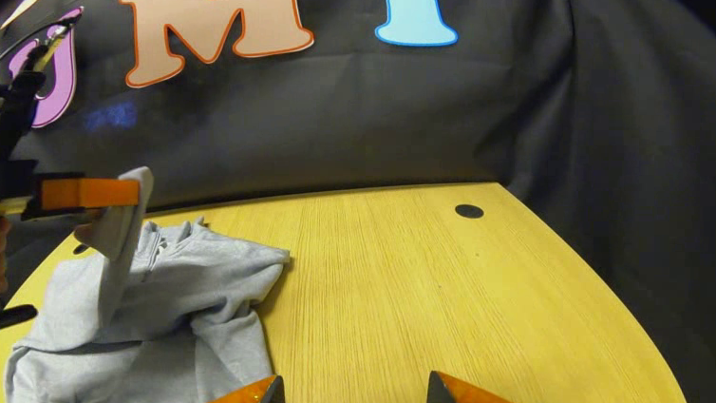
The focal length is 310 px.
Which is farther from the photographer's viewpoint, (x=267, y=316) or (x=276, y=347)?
(x=267, y=316)

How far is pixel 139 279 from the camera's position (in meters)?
0.389

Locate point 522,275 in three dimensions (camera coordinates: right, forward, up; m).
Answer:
(0.237, 0.378, -0.110)

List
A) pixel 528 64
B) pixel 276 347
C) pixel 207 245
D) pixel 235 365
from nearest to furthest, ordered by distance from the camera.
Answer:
pixel 235 365
pixel 276 347
pixel 207 245
pixel 528 64

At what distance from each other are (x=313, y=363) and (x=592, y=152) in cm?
69.6

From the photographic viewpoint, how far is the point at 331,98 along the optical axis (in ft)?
1.876

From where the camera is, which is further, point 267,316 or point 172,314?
point 267,316

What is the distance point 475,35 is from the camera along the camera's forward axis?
52.2cm

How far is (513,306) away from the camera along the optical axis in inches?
12.73

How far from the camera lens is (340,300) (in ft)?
1.167

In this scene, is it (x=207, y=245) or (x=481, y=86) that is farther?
(x=481, y=86)

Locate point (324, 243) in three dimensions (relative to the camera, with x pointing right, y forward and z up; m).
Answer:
(-0.055, 0.486, -0.077)

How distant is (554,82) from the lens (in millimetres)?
557

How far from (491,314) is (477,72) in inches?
21.12

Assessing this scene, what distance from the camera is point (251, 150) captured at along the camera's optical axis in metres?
0.603

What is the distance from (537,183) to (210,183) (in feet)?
2.532

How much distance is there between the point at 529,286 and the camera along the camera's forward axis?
13.96 inches

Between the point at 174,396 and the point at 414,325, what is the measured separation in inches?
11.02

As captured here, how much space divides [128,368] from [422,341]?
0.346 metres

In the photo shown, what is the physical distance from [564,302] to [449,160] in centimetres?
43.3

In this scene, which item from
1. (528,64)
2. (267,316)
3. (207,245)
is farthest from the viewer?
(528,64)

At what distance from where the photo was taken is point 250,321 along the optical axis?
0.291 metres

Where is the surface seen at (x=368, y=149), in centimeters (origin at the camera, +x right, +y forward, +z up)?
(2.3, 63.2, 12.4)
